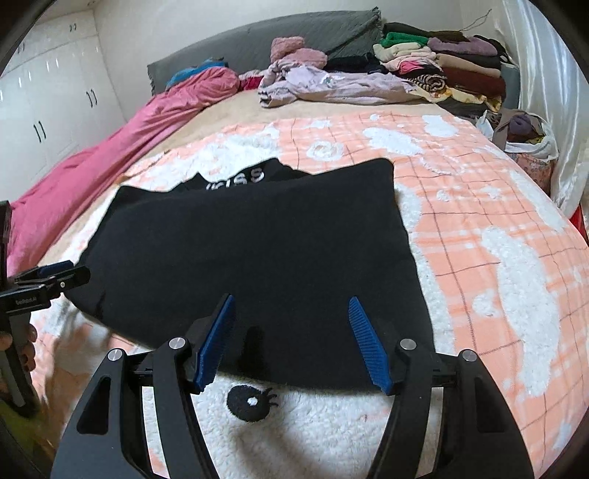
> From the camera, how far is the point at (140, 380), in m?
Looks like 0.057m.
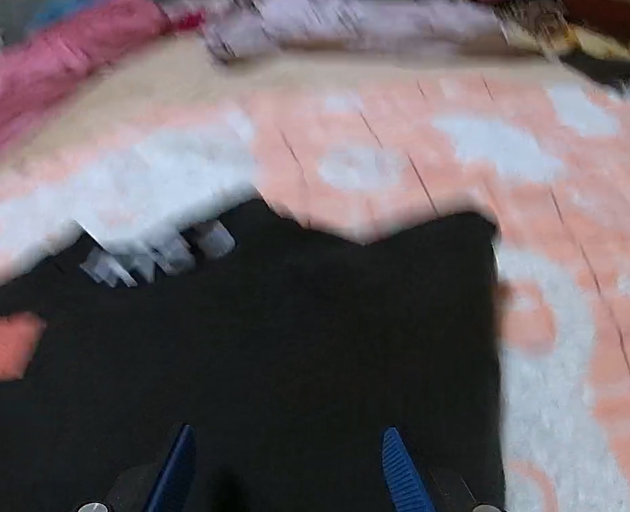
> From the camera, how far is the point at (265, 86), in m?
Looks like 0.546m.
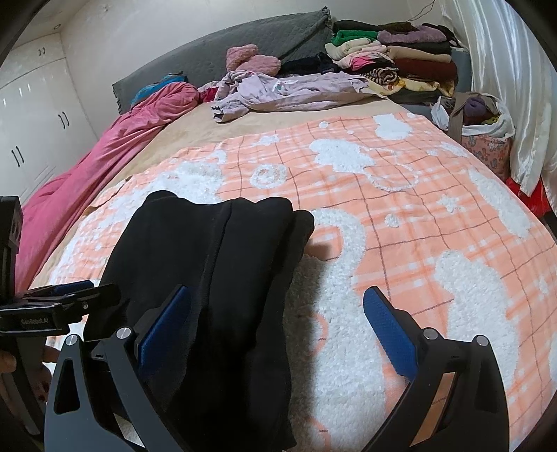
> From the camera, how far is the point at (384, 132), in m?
Looks like 0.370m.
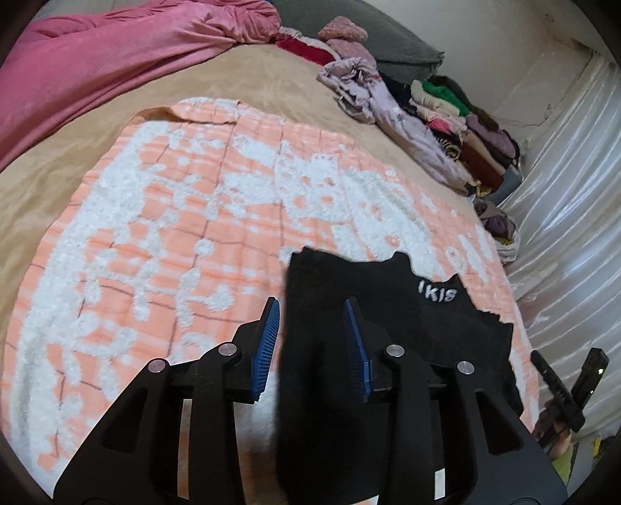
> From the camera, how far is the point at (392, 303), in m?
Looks like 0.223m.
